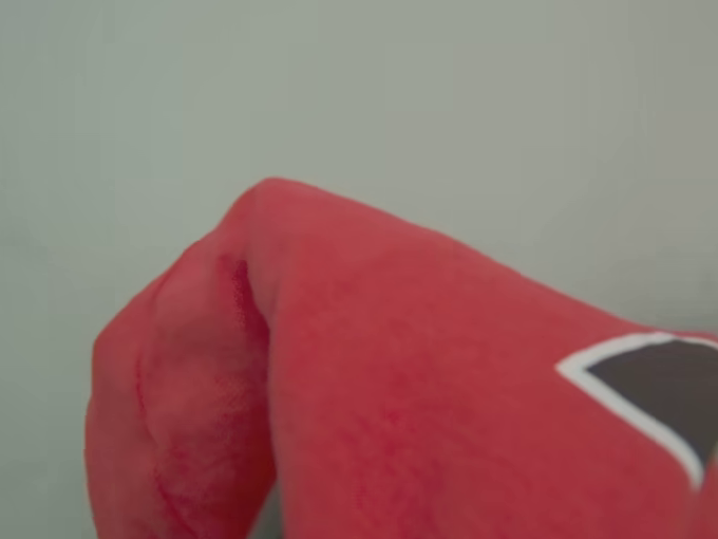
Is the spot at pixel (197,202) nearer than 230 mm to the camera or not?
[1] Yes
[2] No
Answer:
[2]
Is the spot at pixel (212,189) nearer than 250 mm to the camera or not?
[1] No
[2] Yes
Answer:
[1]
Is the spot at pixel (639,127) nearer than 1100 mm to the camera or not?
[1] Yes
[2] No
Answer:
[1]
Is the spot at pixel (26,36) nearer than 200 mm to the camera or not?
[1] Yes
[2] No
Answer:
[2]
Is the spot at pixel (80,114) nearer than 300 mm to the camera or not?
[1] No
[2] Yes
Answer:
[1]
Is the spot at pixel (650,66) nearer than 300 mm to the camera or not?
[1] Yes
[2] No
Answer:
[2]
